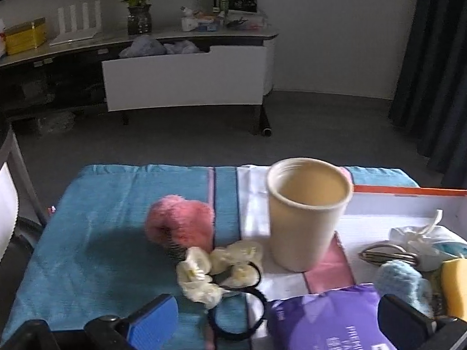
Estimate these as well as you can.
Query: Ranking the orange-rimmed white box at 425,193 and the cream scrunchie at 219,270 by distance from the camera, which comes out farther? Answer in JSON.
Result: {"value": "orange-rimmed white box"}
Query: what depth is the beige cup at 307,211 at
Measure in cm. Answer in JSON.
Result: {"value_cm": 30.8}
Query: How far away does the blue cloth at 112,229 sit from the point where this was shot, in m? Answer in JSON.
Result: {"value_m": 0.405}
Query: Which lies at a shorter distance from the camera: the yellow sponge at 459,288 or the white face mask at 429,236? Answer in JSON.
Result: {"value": "yellow sponge"}
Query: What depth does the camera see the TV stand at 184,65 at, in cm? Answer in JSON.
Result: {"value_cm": 107.1}
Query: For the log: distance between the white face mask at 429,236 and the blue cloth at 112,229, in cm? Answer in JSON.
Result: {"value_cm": 39.1}
